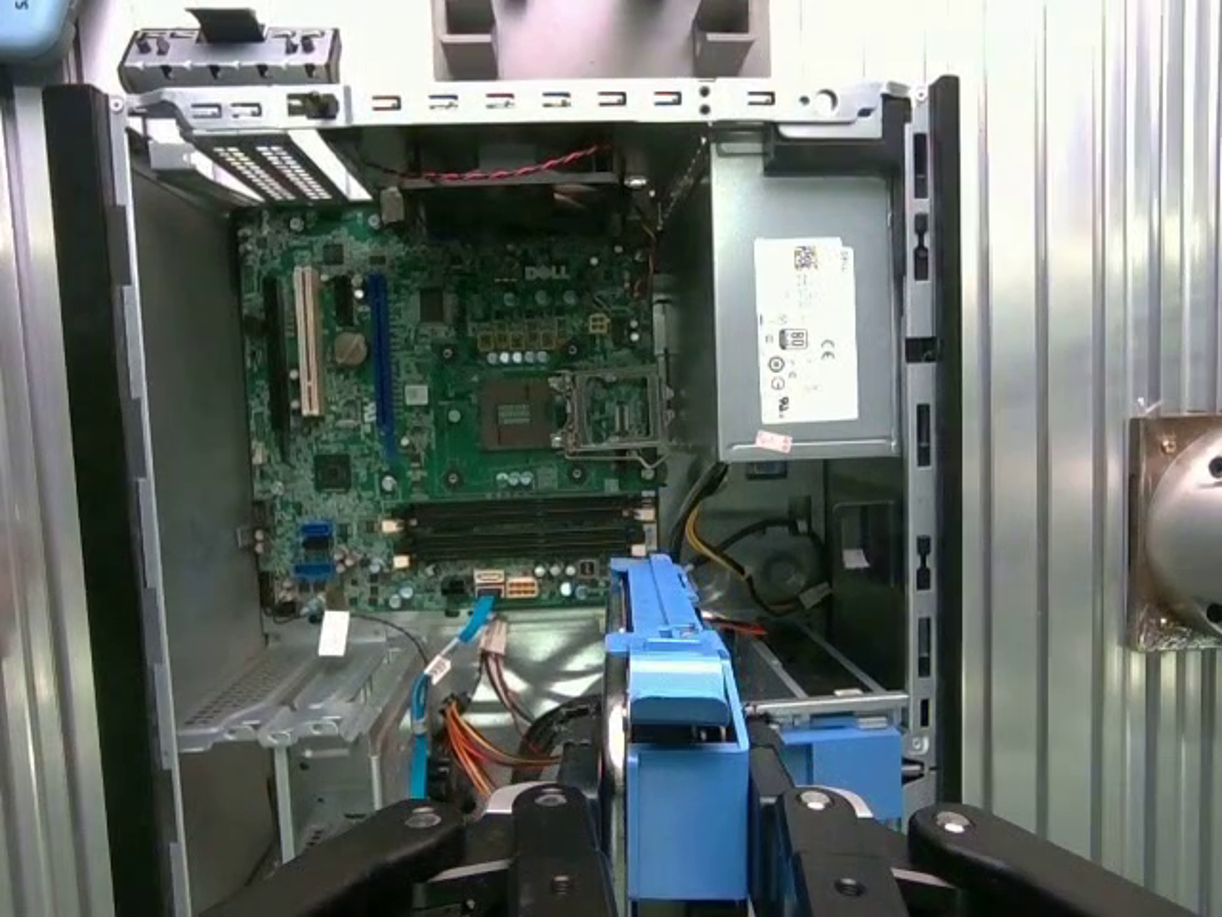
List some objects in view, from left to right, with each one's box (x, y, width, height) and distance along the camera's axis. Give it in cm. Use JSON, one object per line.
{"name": "gray plastic part", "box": [118, 27, 222, 67], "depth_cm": 32.1}
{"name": "green motherboard", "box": [237, 206, 429, 407], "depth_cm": 45.3}
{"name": "gray plastic part", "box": [433, 0, 65, 80], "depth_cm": 42.6}
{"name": "gray plastic part", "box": [693, 0, 63, 76], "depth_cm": 42.5}
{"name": "gray plastic part", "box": [710, 139, 189, 323], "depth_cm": 31.7}

